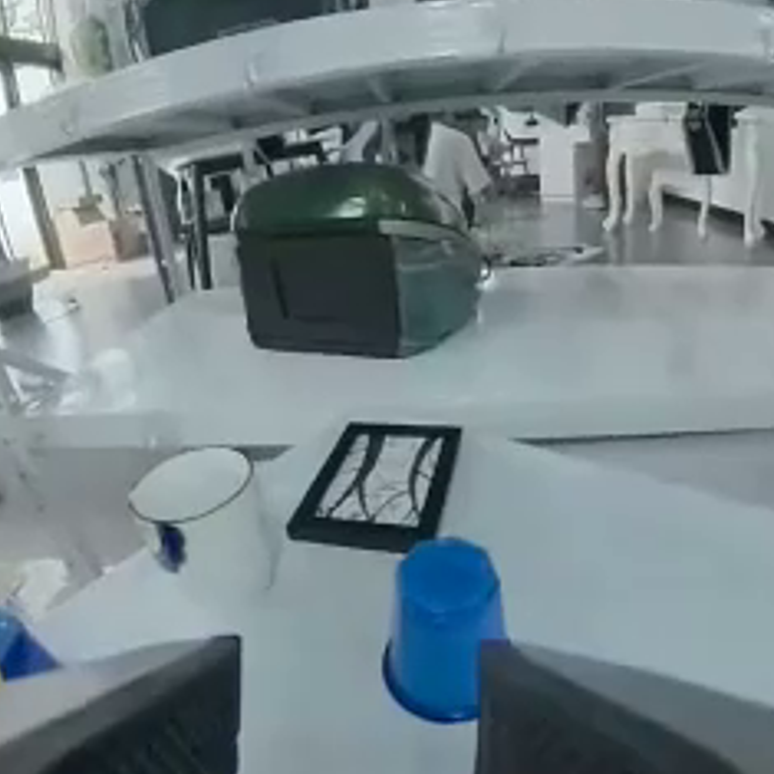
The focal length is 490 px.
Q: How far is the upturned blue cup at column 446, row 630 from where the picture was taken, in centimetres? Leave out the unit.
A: 21.0
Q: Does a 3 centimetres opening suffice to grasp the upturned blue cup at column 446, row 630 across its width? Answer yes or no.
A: no
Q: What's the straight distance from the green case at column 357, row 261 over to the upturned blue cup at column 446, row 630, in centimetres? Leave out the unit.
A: 47.1
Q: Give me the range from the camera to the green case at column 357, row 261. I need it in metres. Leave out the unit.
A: 0.590
